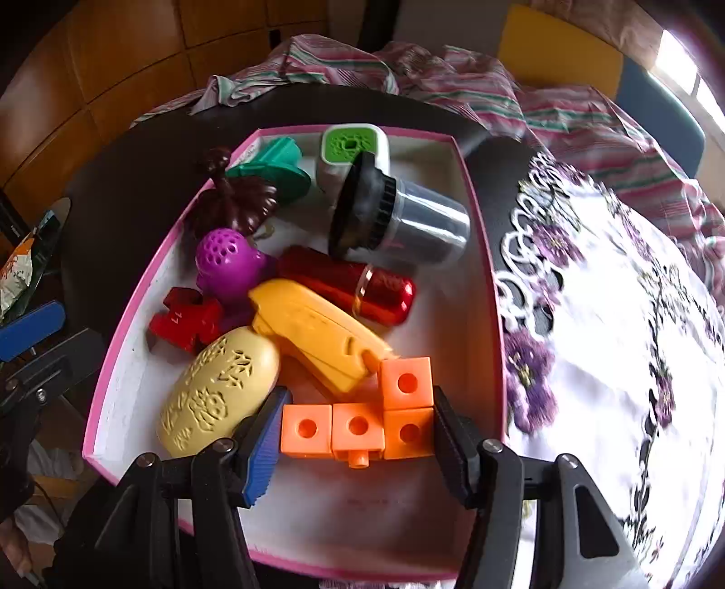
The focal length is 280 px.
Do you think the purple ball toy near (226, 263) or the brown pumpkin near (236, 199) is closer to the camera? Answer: The purple ball toy
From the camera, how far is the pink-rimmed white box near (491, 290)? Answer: 12.3 centimeters
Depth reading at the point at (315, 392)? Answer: 12.7 centimeters
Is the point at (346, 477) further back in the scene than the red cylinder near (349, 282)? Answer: No
